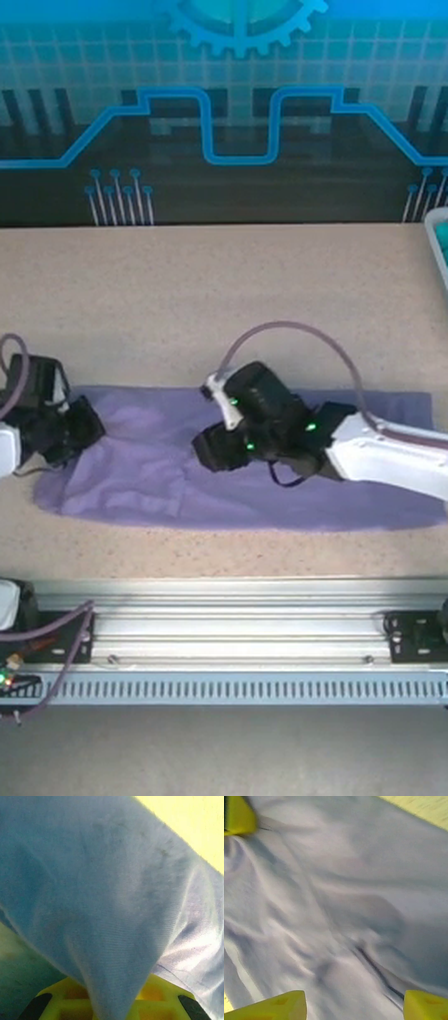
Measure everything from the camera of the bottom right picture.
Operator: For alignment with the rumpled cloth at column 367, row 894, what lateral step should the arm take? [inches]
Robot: right by 0.5 inches
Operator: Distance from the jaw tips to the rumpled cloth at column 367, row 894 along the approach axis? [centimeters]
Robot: approximately 11.8 centimeters
